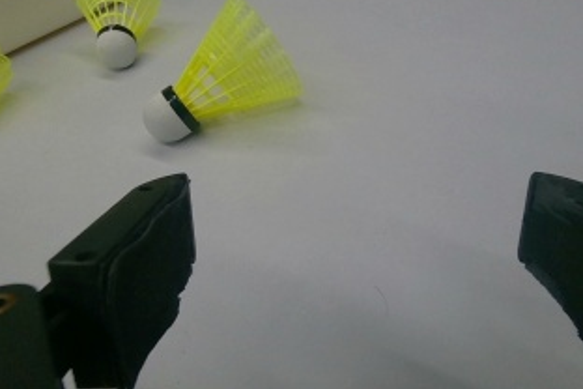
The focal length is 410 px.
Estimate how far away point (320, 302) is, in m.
0.142
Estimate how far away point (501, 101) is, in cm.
21.6
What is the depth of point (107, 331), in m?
0.062
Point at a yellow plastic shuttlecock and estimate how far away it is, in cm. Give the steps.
Pixel: (240, 77)
Edge pixels: (168, 141), (274, 36)
Size in pixels = √((274 - 168)² + (141 - 36)²) = 149 px
True size ≈ 7.9 cm
Depth = focal length · true size / size in pixels = 410 · 7.9 / 149 = 21.7 cm
